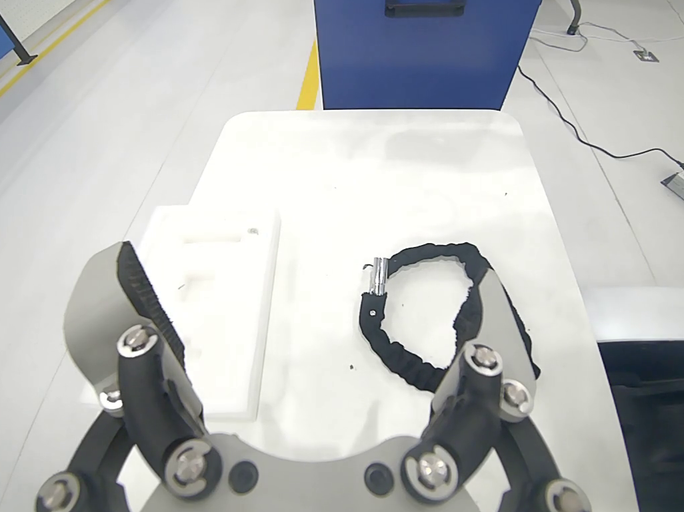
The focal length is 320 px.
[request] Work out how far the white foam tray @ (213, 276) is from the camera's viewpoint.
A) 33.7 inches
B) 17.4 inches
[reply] B
